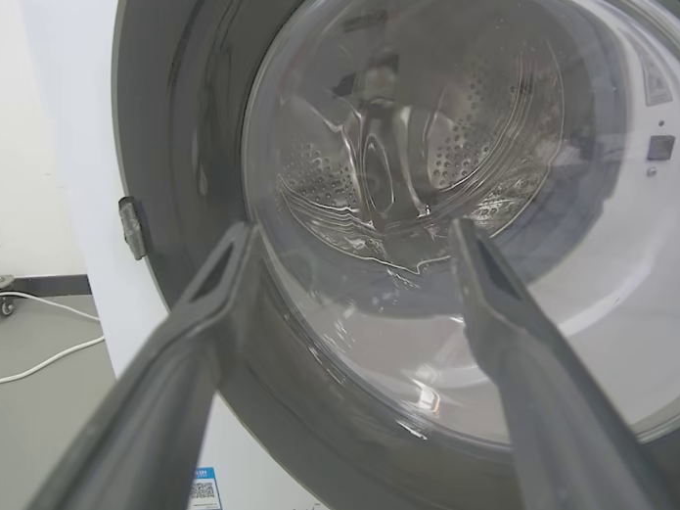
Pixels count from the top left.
lens-to-pixel (x=603, y=210) distance:
43.7 cm
camera range to pixel (x=75, y=179):
38.8 cm
pixel (x=11, y=279) camera range:
109.4 cm
line length pixel (x=36, y=434) to pixel (x=561, y=241):
82.8 cm
pixel (x=603, y=210) ↔ pixel (x=11, y=279) distance:
117.7 cm
distance between pixel (x=97, y=122) and pixel (x=194, y=160):
8.4 cm
pixel (x=36, y=434) vs pixel (x=194, y=160) farther:
pixel (x=36, y=434)
